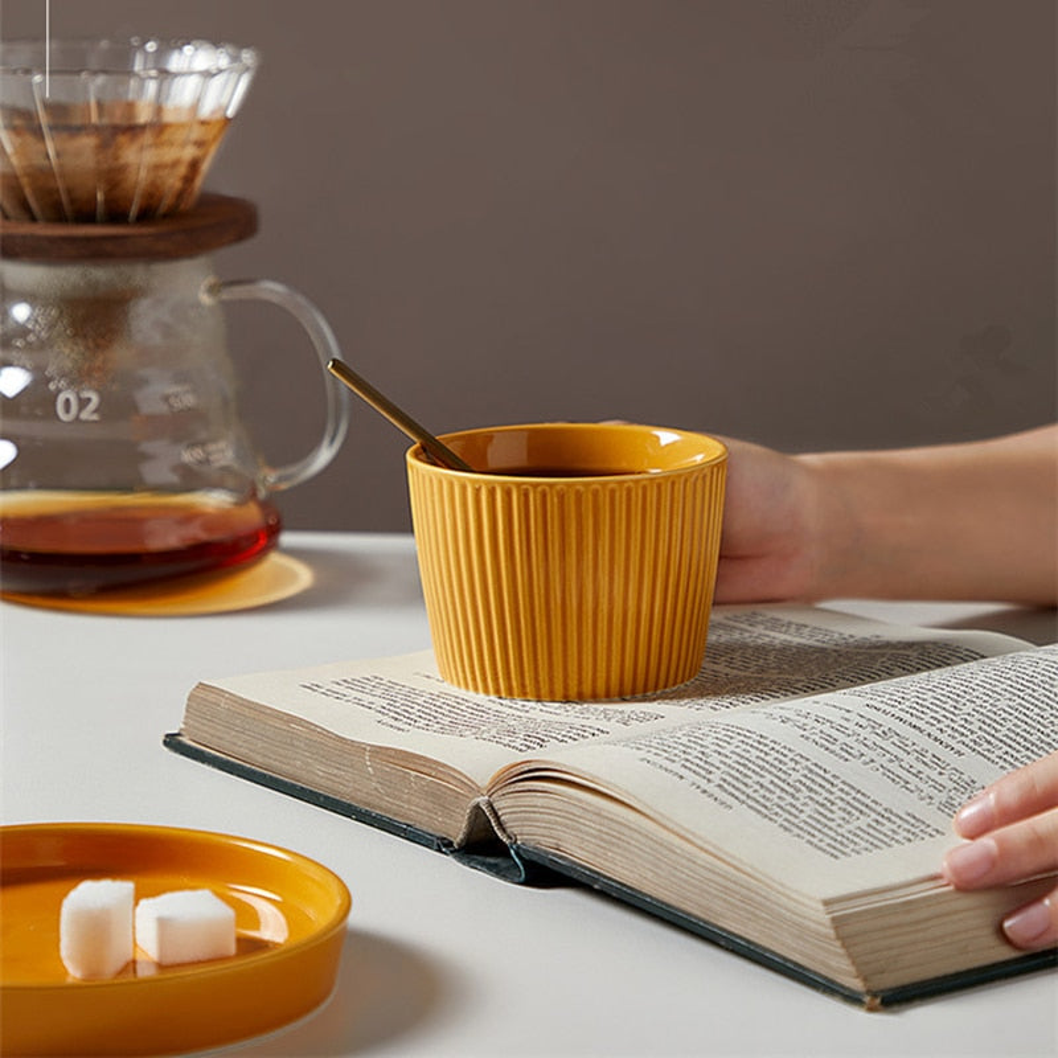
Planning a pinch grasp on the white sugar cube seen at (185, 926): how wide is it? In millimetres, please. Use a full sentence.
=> A grasp on the white sugar cube seen at (185, 926) requires a jaw opening of about 16 mm.
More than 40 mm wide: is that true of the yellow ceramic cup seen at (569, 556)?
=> yes
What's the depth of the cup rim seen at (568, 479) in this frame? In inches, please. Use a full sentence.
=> From the lens, the cup rim seen at (568, 479) is about 27 in away.
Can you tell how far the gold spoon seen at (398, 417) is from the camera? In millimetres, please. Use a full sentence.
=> Looking through the camera, the gold spoon seen at (398, 417) is about 709 mm away.
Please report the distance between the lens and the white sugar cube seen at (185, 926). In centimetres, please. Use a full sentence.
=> Looking through the camera, the white sugar cube seen at (185, 926) is about 53 cm away.
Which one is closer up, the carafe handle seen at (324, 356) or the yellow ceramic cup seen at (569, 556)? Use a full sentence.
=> When the carafe handle seen at (324, 356) and the yellow ceramic cup seen at (569, 556) are compared by distance to the camera, the closer is the yellow ceramic cup.
